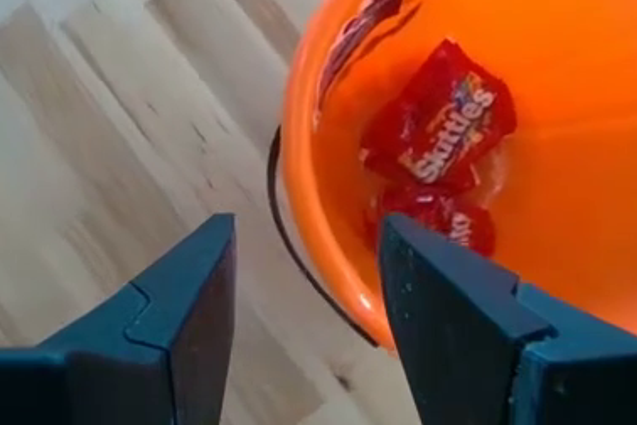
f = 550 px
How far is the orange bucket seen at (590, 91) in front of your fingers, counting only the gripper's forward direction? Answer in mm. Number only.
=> 143
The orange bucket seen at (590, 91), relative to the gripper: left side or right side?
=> right
